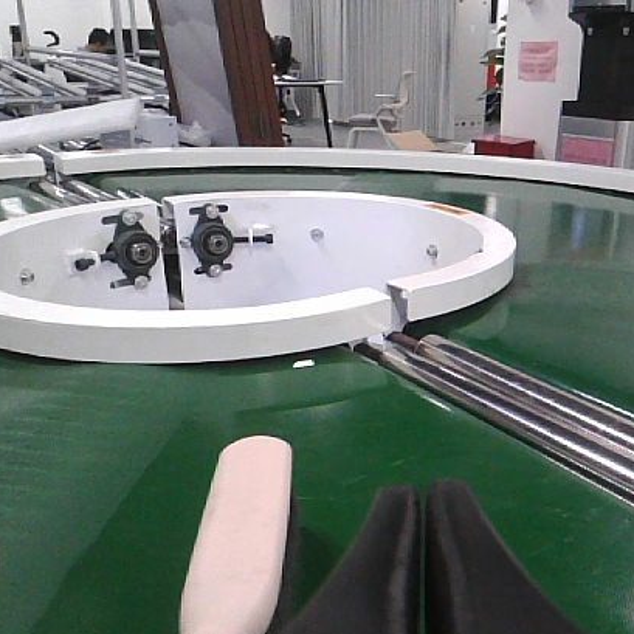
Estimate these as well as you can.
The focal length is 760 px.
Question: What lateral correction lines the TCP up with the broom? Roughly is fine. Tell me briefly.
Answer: Best guess: 7 cm to the left.

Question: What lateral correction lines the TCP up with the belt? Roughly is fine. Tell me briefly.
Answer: Best guess: 21 cm to the left.

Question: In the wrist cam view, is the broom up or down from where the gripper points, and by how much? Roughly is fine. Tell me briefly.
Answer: 12 cm down relative to the gripper axis.

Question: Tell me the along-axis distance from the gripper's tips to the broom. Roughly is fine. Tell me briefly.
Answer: 15 cm.

